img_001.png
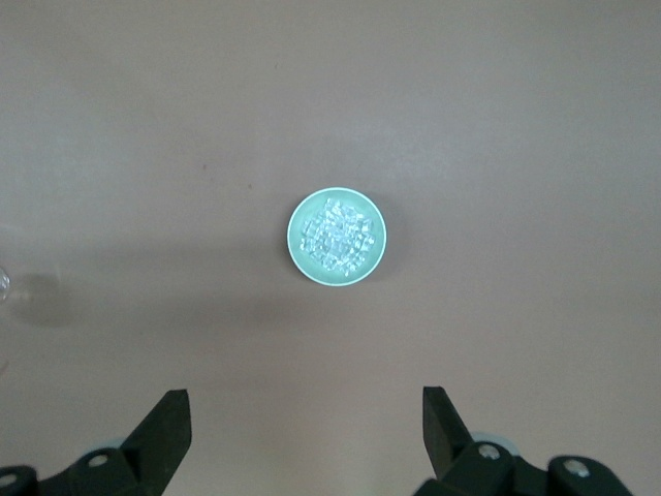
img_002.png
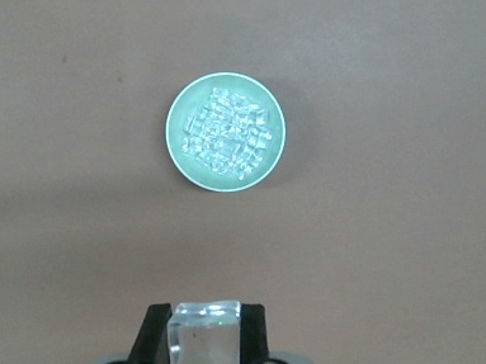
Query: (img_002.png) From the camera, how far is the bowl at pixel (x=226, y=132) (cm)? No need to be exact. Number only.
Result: 58
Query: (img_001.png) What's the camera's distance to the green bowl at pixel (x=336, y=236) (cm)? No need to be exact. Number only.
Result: 57
